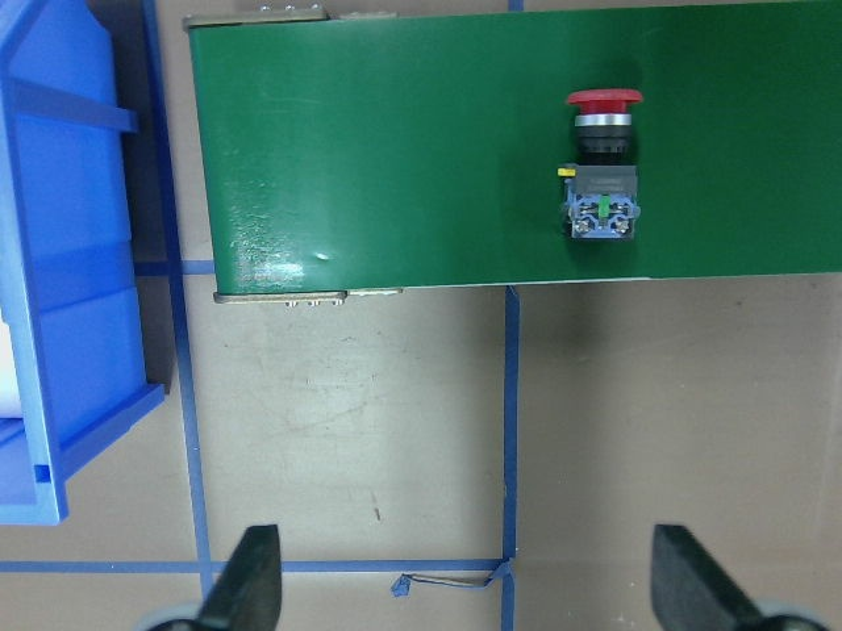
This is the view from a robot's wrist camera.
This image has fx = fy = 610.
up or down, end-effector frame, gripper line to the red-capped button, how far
Up: 0.158 m.
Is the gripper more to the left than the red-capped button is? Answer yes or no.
Yes.
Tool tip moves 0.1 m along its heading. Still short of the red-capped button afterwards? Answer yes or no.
Yes.
